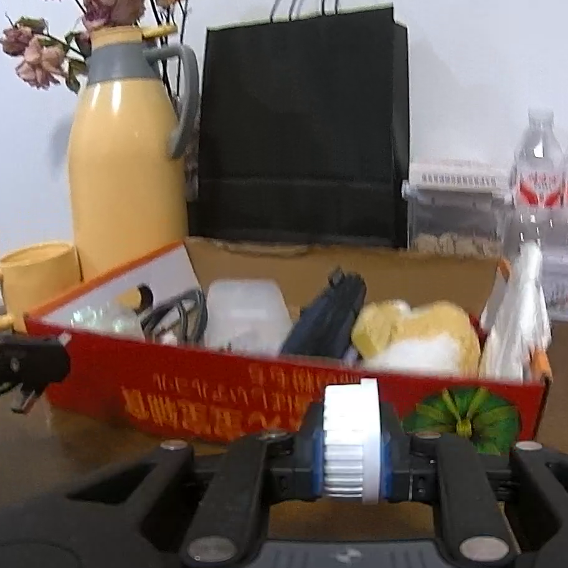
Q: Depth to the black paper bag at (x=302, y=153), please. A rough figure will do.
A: 51 centimeters
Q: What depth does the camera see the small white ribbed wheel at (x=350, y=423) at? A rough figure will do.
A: 10 centimeters
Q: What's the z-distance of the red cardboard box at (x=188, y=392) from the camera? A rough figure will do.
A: 24 centimeters
